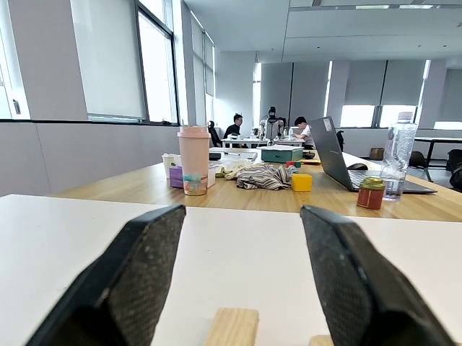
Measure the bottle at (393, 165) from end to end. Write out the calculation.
True size ~ 20.8 cm
Edges: (386, 199), (406, 112)
Apparent size = sqrt((406 - 386)**2 + (199 - 112)**2) = 89 px
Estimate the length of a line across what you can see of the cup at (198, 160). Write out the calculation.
True size ~ 6.6 cm
Edges: (181, 160), (208, 160)
Apparent size = 208 - 181 = 27 px
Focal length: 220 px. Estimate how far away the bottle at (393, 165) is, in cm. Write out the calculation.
Depth = focal length * true size / apparent size = 220 * 20.8 / 89 = 51.4 cm
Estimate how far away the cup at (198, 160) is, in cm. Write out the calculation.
Depth = focal length * true size / apparent size = 220 * 6.6 / 27 = 53.8 cm
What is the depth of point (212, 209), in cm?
40.9
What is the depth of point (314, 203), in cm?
49.4
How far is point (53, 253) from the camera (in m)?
0.270
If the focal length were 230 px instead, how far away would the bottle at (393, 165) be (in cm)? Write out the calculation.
Depth = focal length * true size / apparent size = 230 * 20.8 / 89 = 53.8 cm
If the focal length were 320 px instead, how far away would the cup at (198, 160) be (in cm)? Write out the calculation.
Depth = focal length * true size / apparent size = 320 * 6.6 / 27 = 78.2 cm
